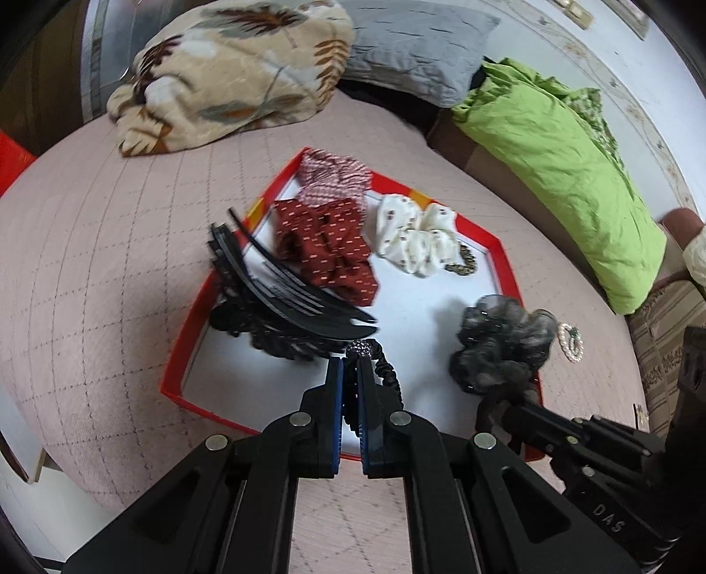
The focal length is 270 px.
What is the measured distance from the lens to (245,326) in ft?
0.472

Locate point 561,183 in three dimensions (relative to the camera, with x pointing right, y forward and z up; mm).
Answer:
(436, 400, 234)

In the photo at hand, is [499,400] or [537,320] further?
[537,320]

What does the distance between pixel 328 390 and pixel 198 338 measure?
3.55 inches

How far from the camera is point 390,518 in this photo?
123 millimetres

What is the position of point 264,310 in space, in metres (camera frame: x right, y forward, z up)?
(-0.043, 0.131, -0.007)

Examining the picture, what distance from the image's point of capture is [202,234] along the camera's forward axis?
0.186 metres

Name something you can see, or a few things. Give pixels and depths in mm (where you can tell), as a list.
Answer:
- grey pillow (411, 39)
- green quilt (552, 146): 374 mm
- leaf-print pillow (229, 70)
- pearl bracelet (569, 342)
- red-rimmed white tray (503, 261): 292 mm
- thin black beaded hair tie (388, 371)

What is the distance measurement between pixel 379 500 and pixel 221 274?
0.508ft

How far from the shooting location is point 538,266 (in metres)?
0.396

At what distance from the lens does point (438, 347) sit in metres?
0.202

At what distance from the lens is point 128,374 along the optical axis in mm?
115

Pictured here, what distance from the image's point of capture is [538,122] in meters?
0.363

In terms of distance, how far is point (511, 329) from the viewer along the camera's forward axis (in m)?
0.178

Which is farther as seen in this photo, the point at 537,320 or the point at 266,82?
the point at 266,82

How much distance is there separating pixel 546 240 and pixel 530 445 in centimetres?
57.3

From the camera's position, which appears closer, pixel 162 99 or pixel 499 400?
pixel 499 400

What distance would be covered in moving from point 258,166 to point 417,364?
0.828 ft
